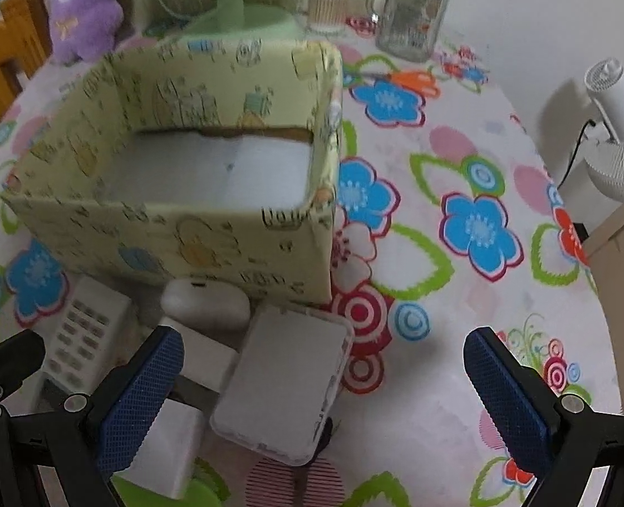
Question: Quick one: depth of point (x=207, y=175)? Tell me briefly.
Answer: The range from the camera to point (x=207, y=175) is 0.262m.

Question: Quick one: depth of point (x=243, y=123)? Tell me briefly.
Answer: The range from the camera to point (x=243, y=123) is 0.266m.

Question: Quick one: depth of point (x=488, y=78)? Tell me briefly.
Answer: The range from the camera to point (x=488, y=78) is 0.383m.

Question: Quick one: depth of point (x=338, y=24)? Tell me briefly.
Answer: The range from the camera to point (x=338, y=24) is 0.396m.

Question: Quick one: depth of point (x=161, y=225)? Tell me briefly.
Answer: The range from the camera to point (x=161, y=225) is 0.145m.

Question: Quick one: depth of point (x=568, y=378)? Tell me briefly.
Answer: The range from the camera to point (x=568, y=378) is 0.200m.

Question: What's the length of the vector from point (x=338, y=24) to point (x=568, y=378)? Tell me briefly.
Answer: The actual distance between point (x=338, y=24) and point (x=568, y=378) is close to 0.488m.

